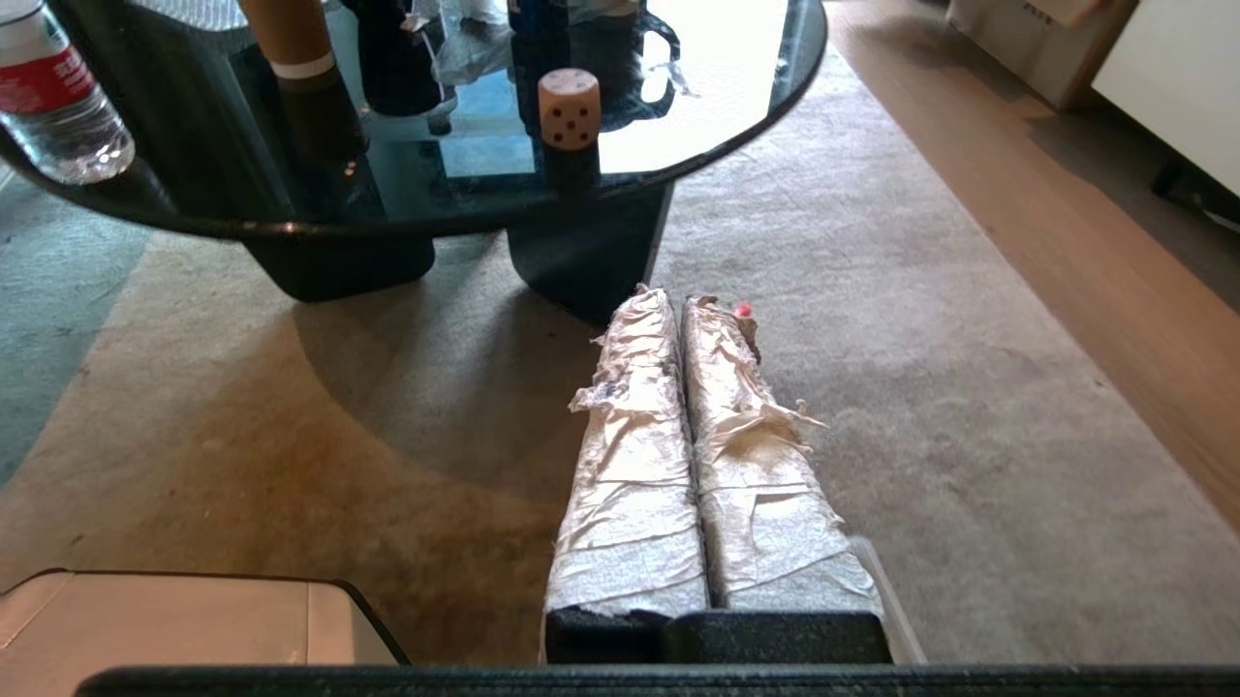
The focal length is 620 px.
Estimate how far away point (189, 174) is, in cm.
50.5
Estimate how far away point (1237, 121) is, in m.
1.078
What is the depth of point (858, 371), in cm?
94.2
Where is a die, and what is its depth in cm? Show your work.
Pixel: (569, 108)
Edges: (567, 68), (571, 153)
Apparent size = √((571 − 567)² + (153 − 68)²) = 85 px
Real size ≈ 6.9 cm
Depth = focal length × real size / apparent size = 620 × 6.9 / 85 = 50.3 cm
